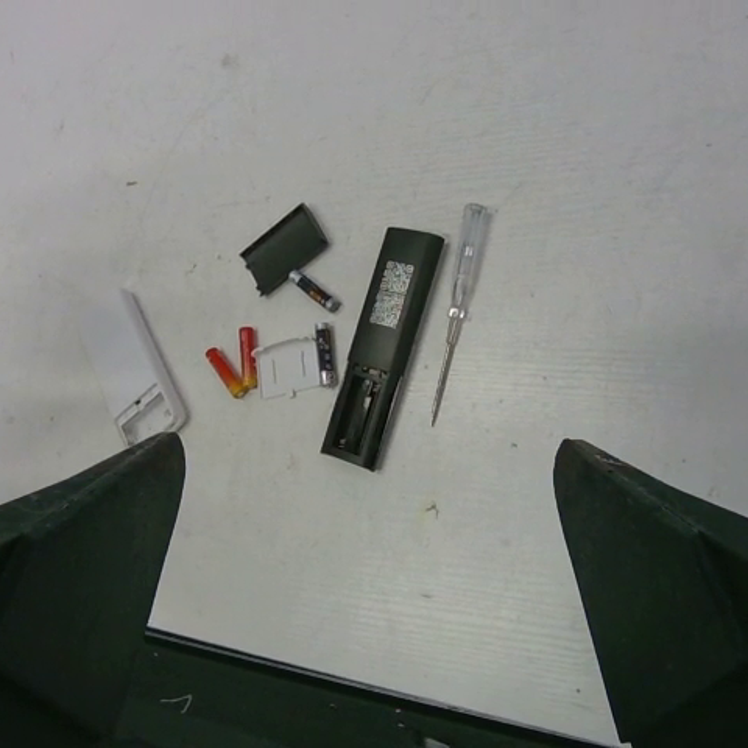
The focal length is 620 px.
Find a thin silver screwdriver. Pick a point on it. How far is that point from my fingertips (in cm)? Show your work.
Where the fingertips would meet: at (366, 449), depth ≈ 14.9 cm
Thin silver screwdriver: at (477, 217), depth ≈ 37.6 cm
Forward = object depth - fingertip depth = 37.6 - 14.9 = 22.7 cm
Right of the fingertips ≈ 6.4 cm
Down from the fingertips ≈ -11.3 cm
Total distance = √(forward² + right² + down²) = √(22.7² + 6.4² + (-11.3)²) = 26.2 cm
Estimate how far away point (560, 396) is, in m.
0.34
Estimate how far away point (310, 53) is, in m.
0.45
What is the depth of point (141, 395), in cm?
46.4
